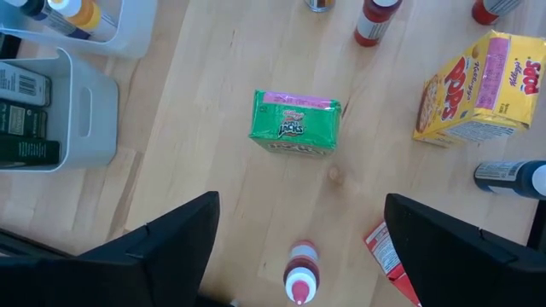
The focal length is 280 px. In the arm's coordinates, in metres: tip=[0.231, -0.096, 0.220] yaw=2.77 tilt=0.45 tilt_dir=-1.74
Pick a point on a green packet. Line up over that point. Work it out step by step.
Green packet: pixel (294, 119)
Spot straight below the gripper: (303, 188)
Offset right in the picture ≈ -0.005 m
Offset up in the picture ≈ 0.057 m
Picture right, in the arm's axes = (cos(yaw), sin(yaw)) = (cos(2.77), sin(2.77)) = (-0.932, 0.363)
Picture up, in the arm's axes = (-sin(yaw), cos(yaw)) = (-0.363, -0.932)
Move = offset right · picture right + offset up · picture up = -0.005 · (-0.932, 0.363) + 0.057 · (-0.363, -0.932) = (-0.016, -0.055) m
New position = tip + move = (0.231, -0.096) + (-0.016, -0.055) = (0.215, -0.151) m
Length of the move = √((-0.016)² + (-0.055)²) = 0.057 m
Lined up already (within 0.02 m)? 0.057 ≥ 0.02, so no
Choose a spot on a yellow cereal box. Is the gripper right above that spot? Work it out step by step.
Yellow cereal box: pixel (480, 94)
Spot straight below the gripper: (303, 188)
Offset right in the picture ≈ 0.134 m
Offset up in the picture ≈ 0.073 m
Picture right, in the arm's axes = (cos(yaw), sin(yaw)) = (cos(2.77), sin(2.77)) = (-0.932, 0.363)
Picture up, in the arm's axes = (-sin(yaw), cos(yaw)) = (-0.363, -0.932)
Move = offset right · picture right + offset up · picture up = 0.134 · (-0.932, 0.363) + 0.073 · (-0.363, -0.932) = (-0.151, -0.019) m
New position = tip + move = (0.231, -0.096) + (-0.151, -0.019) = (0.080, -0.115) m
Length of the move = √((-0.151)² + (-0.019)²) = 0.152 m
Lined up (within 0.02 m)? 0.152 ≥ 0.02, so no
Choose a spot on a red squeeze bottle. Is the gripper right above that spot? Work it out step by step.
Red squeeze bottle: pixel (367, 34)
Spot straight below the gripper: (303, 188)
Offset right in the picture ≈ 0.074 m
Offset up in the picture ≈ 0.173 m
Picture right, in the arm's axes = (cos(yaw), sin(yaw)) = (cos(2.77), sin(2.77)) = (-0.932, 0.363)
Picture up, in the arm's axes = (-sin(yaw), cos(yaw)) = (-0.363, -0.932)
Move = offset right · picture right + offset up · picture up = 0.074 · (-0.932, 0.363) + 0.173 · (-0.363, -0.932) = (-0.132, -0.134) m
New position = tip + move = (0.231, -0.096) + (-0.132, -0.134) = (0.099, -0.230) m
Length of the move = √((-0.132)² + (-0.134)²) = 0.188 m
Lined up (within 0.02 m)? 0.188 ≥ 0.02, so no
